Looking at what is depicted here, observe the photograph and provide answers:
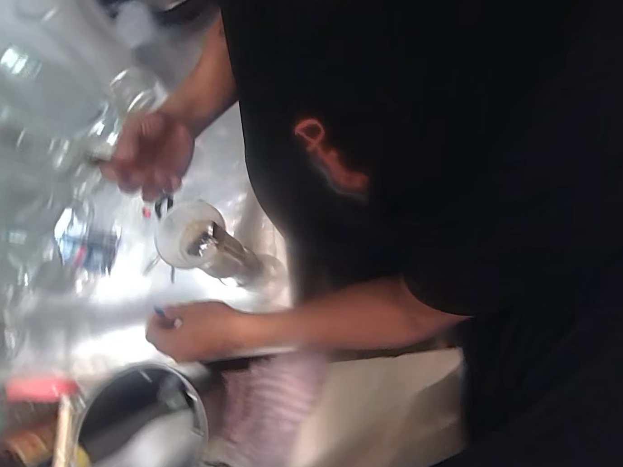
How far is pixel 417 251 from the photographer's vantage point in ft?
1.43

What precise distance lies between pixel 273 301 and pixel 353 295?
0.707ft

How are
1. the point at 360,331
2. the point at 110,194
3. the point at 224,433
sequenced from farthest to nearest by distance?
the point at 110,194, the point at 224,433, the point at 360,331

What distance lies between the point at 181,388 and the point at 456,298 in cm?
40.2

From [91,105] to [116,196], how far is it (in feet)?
0.69

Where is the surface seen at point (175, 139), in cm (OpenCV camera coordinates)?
(-16.5, -11.4, 38.3)

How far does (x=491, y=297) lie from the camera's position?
36.1 cm

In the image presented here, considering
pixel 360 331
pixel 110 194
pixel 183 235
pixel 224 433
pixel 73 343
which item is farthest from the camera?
pixel 110 194

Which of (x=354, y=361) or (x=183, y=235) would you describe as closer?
(x=183, y=235)

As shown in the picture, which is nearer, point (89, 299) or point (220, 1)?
point (89, 299)

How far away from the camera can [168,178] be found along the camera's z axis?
34.9cm

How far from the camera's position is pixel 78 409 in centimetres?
40.1

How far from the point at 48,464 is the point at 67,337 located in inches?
8.02

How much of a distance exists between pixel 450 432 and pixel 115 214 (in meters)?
0.66

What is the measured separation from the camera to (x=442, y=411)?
452 millimetres

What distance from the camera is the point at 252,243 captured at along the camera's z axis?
1.864 feet

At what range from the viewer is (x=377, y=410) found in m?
0.48

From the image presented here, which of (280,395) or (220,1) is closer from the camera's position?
(280,395)

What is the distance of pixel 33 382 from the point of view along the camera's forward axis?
0.44 meters

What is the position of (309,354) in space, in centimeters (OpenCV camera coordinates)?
(-0.4, 19.1, 49.8)

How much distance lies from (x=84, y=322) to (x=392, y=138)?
0.58 meters

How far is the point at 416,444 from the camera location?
44.8 centimetres

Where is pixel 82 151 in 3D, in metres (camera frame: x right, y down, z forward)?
(-0.449, -0.160, 0.617)
